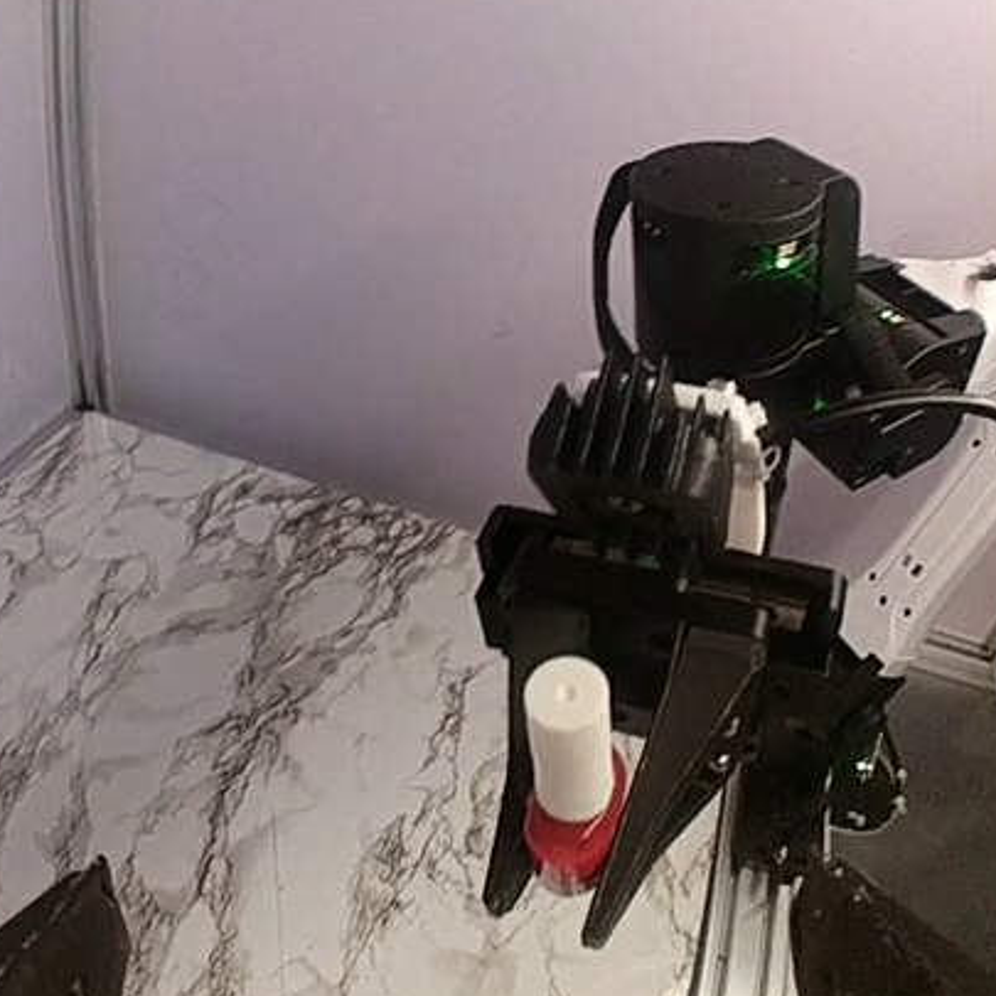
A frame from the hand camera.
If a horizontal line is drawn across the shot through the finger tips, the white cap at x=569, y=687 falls above it.
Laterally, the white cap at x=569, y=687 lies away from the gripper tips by 2.0 centimeters right.
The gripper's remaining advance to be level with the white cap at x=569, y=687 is 5.6 centimeters.
